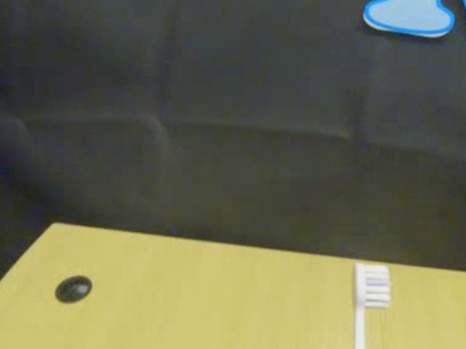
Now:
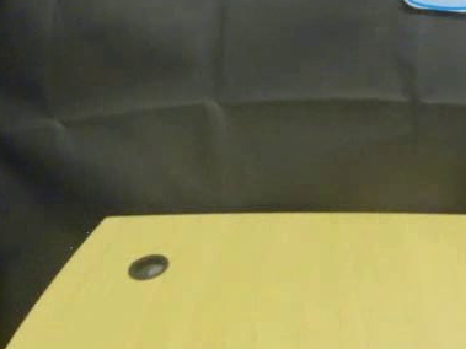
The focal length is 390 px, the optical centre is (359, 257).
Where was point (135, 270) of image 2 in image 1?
[64, 288]
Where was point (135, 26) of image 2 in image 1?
[92, 33]
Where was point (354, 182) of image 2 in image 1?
[290, 215]
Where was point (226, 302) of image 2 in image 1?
[124, 339]
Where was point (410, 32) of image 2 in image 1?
[366, 57]
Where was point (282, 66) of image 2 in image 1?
[224, 88]
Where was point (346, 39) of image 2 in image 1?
[293, 63]
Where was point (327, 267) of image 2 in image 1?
[228, 313]
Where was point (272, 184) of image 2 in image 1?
[209, 207]
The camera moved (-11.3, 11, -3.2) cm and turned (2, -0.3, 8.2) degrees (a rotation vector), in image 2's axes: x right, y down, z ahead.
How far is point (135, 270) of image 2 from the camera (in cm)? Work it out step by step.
Match in image 1: (64, 288)
Lens distortion: too large to triangulate
Depth: about 48.4 cm
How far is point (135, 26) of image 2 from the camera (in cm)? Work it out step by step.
Match in image 1: (92, 33)
Lens distortion: too large to triangulate
Depth: about 47.4 cm
